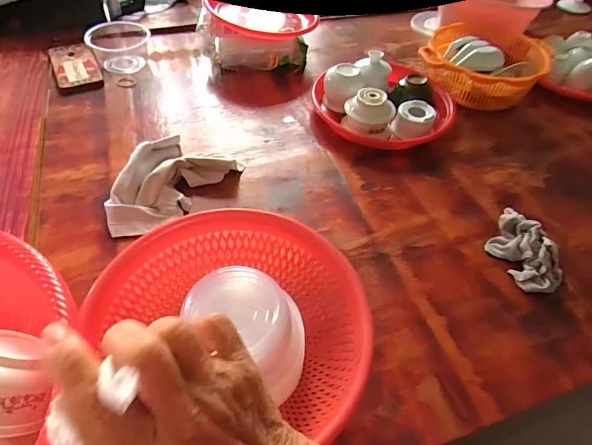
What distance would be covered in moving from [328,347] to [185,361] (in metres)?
0.240

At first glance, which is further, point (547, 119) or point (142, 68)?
point (142, 68)

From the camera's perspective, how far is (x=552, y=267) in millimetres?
501

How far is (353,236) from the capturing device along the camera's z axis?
0.547 meters

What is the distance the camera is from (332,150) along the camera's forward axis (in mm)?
664

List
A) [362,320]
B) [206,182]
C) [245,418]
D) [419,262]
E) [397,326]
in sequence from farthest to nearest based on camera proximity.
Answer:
[206,182]
[419,262]
[397,326]
[362,320]
[245,418]

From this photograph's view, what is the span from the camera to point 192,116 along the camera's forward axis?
0.697 m

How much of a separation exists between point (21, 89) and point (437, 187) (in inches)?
29.28

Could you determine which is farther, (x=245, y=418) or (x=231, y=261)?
(x=231, y=261)

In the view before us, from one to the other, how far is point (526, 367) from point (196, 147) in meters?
0.543

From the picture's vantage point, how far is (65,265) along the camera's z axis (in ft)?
1.606

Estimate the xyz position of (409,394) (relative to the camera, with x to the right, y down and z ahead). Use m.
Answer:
(0.118, 0.179, 0.417)

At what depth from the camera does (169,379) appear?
187mm

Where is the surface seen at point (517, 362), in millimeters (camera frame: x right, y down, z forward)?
(246, 156, 443)

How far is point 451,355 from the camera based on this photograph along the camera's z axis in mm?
444

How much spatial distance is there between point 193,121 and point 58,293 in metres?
0.421

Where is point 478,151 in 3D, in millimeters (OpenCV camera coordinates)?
(307, -120, 673)

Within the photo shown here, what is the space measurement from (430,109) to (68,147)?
0.594 m

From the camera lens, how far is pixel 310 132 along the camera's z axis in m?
0.687

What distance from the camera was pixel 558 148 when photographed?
63.4cm

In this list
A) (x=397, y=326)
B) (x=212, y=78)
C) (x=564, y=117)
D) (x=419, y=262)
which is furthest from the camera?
(x=212, y=78)

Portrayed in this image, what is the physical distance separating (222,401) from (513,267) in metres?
0.452
